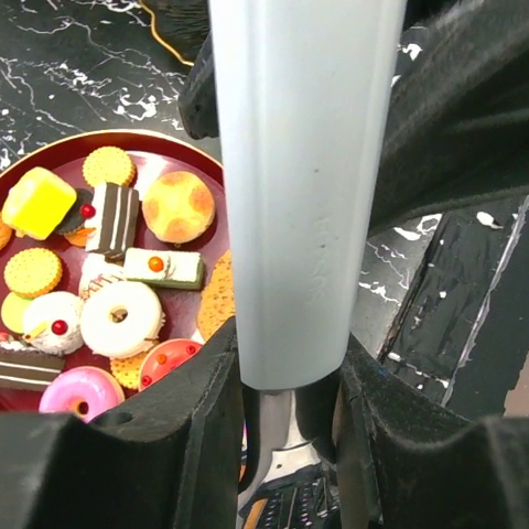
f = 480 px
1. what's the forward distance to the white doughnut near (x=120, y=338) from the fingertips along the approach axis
128 mm
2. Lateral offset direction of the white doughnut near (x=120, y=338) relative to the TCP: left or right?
left
